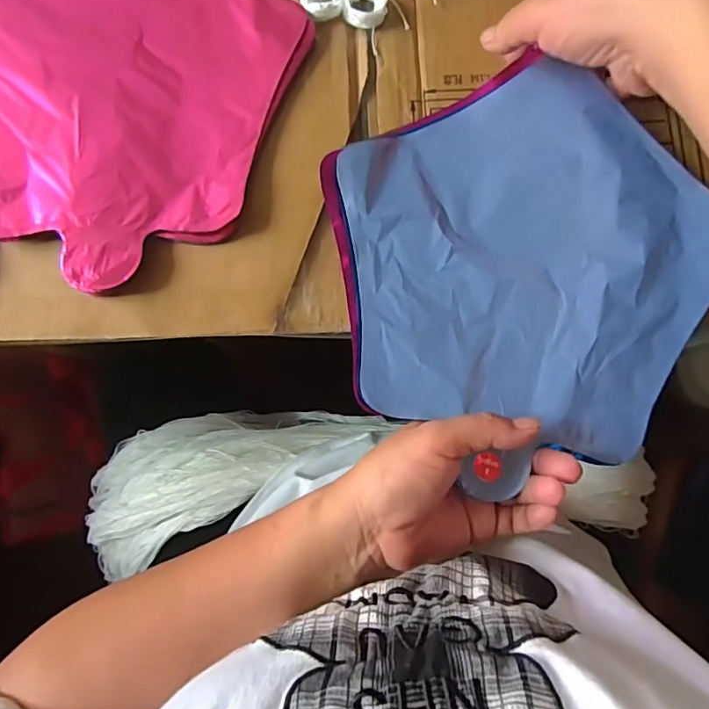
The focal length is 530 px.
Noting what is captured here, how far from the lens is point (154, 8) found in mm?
346

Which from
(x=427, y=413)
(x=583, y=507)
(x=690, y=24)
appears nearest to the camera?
(x=690, y=24)

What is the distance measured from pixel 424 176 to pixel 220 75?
0.15m

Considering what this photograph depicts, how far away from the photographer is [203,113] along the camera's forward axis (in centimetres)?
33.4

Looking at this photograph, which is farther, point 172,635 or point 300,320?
point 300,320

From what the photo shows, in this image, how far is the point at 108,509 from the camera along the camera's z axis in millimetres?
476

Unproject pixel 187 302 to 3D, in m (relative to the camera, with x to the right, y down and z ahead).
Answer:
(-0.103, -0.032, 0.323)

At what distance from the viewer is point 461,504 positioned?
30.7 cm

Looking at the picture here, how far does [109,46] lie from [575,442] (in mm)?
387

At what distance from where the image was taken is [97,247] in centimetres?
31.1

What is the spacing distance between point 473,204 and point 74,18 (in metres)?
0.29

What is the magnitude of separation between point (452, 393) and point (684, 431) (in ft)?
1.86

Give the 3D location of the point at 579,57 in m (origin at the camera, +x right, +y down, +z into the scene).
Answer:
(0.114, -0.150, 0.264)

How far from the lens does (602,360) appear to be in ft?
1.02

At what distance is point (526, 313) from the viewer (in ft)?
1.05

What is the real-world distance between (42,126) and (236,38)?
0.454 feet

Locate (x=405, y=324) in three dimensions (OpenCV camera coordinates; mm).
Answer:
(30, -18, 315)

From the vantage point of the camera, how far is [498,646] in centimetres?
19.8

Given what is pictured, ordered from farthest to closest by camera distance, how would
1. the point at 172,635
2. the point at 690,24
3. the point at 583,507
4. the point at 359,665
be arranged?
the point at 583,507, the point at 172,635, the point at 690,24, the point at 359,665

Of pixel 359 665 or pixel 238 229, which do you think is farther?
pixel 238 229

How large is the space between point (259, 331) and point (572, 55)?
0.22 m

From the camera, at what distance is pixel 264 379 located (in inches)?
29.48
